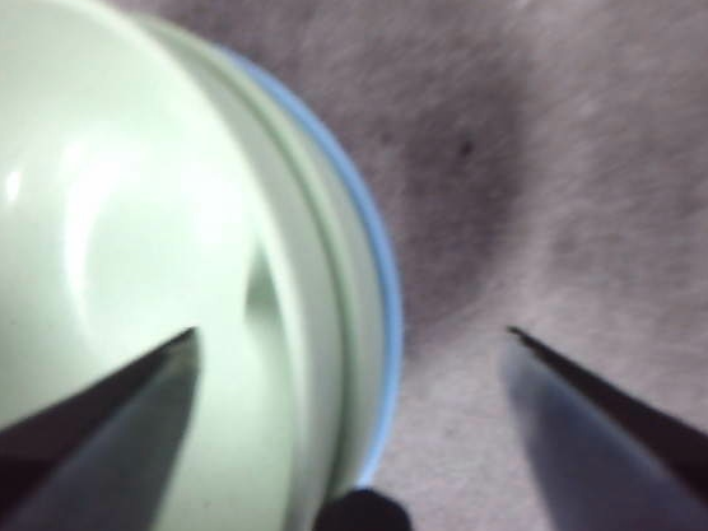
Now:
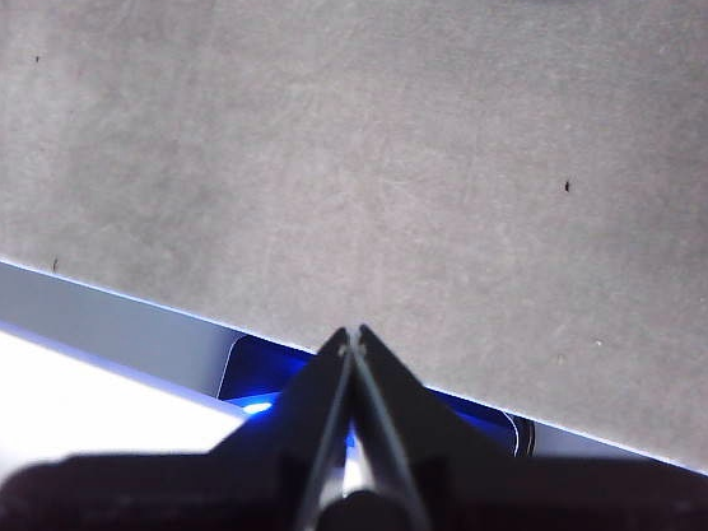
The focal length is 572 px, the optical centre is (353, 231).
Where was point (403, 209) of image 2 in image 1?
out of view
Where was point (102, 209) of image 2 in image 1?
out of view
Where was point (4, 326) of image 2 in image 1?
out of view
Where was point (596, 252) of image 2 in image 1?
out of view
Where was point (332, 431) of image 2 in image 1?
on the gripper
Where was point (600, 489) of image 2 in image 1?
on the gripper
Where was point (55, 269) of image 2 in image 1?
out of view
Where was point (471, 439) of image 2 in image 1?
on the gripper
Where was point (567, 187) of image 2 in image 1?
out of view
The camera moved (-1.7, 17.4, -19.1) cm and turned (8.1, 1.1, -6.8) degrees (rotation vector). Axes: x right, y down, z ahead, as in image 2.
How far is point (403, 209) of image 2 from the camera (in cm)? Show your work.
Match in image 1: out of view, so can't triangulate
Depth ≈ 34.7 cm
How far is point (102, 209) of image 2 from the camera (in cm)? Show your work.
Match in image 1: out of view, so can't triangulate
Depth ≈ 40.8 cm
